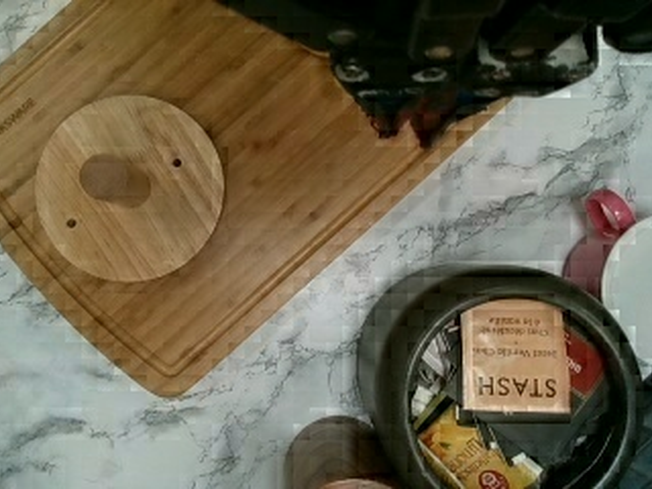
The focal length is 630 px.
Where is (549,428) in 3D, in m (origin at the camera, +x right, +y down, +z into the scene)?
(0.134, 0.111, 0.387)

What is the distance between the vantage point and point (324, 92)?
1.646 feet

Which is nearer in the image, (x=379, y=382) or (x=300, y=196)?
(x=379, y=382)

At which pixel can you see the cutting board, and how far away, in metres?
(282,153), 0.499 metres

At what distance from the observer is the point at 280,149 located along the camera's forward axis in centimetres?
49.9

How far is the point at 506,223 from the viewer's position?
1.721ft

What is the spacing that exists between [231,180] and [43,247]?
157 mm

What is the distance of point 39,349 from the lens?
0.503 meters

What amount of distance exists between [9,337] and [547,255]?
1.457ft

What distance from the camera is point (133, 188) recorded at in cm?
42.5

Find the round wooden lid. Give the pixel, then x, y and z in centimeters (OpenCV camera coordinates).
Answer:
(129,186), at (-13.1, -3.9, 41.3)

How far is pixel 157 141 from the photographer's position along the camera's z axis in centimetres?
47.0

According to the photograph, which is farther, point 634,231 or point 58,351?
point 58,351

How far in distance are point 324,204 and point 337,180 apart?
0.022 m

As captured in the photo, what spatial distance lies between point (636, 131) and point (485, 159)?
0.420ft

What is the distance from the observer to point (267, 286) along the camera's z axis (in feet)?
1.627

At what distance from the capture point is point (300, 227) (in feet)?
1.635

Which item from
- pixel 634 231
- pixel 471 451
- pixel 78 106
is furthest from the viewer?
pixel 78 106

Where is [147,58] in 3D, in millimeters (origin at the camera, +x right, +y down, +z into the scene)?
(-142, -149, 495)

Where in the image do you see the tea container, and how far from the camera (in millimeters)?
(506, 384), 385 millimeters
